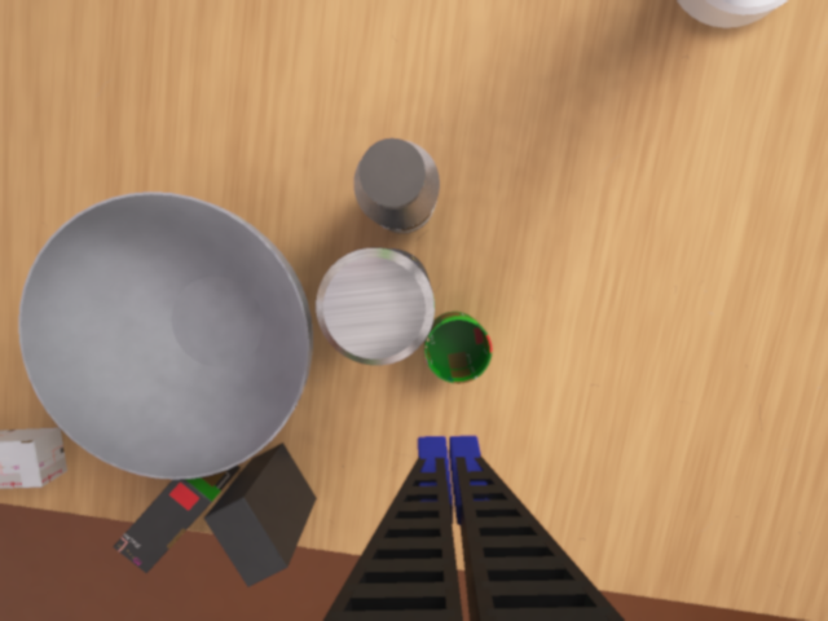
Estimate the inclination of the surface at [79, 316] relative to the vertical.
Approximately 33 degrees.
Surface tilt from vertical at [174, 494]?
Approximately 90 degrees.
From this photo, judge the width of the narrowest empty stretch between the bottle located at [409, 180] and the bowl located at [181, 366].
Approximately 55 mm.
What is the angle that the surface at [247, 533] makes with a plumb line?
Approximately 90 degrees.
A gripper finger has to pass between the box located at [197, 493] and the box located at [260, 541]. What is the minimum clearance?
Approximately 11 mm.
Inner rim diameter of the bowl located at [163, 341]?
Approximately 168 mm.
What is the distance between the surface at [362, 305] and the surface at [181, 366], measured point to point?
Approximately 207 mm.
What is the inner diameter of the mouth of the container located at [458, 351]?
Approximately 42 mm.
